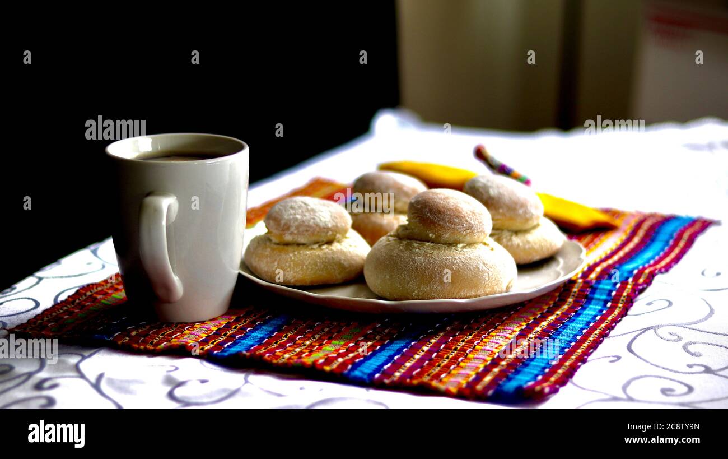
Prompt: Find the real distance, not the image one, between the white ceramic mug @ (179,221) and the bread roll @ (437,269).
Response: approximately 15.7 cm

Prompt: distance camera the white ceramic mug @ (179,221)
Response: approximately 60.0 cm

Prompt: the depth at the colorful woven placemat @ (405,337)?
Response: approximately 61.2 cm

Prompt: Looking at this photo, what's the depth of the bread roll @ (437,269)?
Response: approximately 61.8 cm

